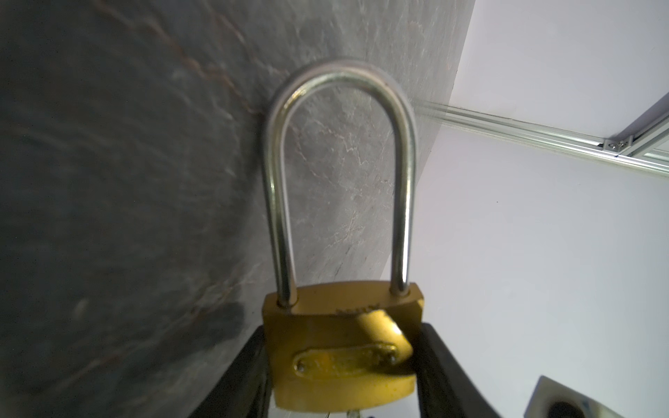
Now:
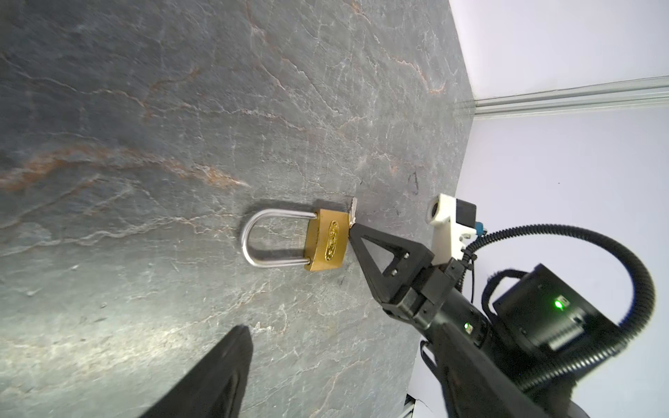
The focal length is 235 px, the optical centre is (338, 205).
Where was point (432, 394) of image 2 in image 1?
hidden
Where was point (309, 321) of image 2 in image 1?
hidden
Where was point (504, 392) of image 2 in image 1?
on the gripper
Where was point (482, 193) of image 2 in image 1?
[435, 195]
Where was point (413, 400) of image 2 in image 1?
hidden
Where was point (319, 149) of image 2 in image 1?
[389, 36]
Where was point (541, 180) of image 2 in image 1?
[484, 195]
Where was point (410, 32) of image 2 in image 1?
out of view
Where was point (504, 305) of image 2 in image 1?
moved
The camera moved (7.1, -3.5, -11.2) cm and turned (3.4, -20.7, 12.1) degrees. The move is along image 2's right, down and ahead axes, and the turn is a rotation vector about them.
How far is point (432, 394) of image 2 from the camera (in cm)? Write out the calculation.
Match in image 1: hidden, so can't triangulate
Estimated depth ≈ 54.1 cm
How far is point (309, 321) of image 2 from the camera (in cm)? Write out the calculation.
Match in image 1: hidden, so can't triangulate
Estimated depth ≈ 25.0 cm
